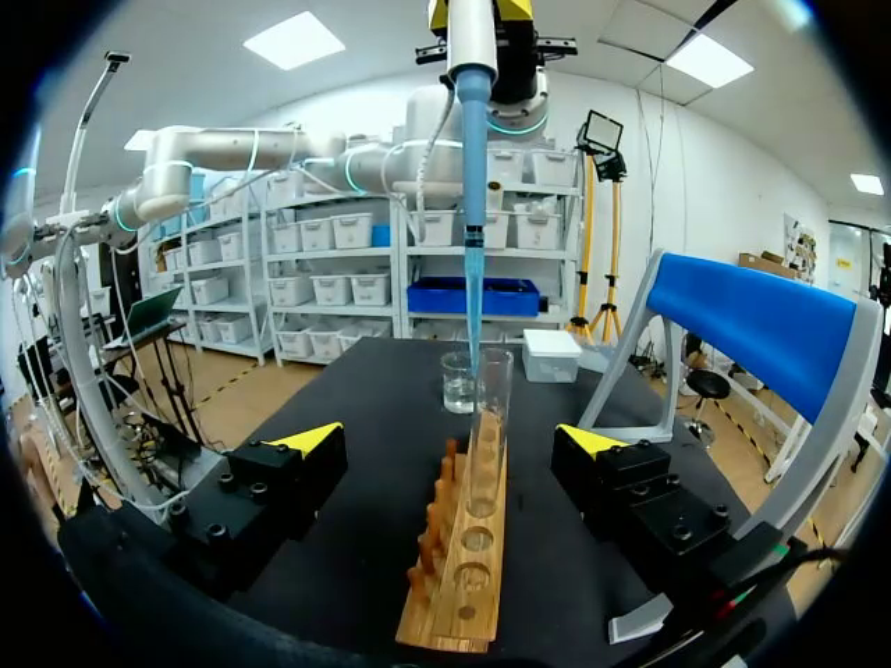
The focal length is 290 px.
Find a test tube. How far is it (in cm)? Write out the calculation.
Position in the image: (487, 466)
Opposite edges: (472, 431), (506, 434)
Size in the image = √((506 − 472)² + (434 − 431)²) = 34 px
True size ≈ 2.0 cm
Depth = focal length × true size ÷ size in the image = 290 × 2.0 ÷ 34 = 17.1 cm
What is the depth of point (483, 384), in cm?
14.8
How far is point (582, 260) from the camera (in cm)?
165.3
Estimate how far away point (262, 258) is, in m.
2.17
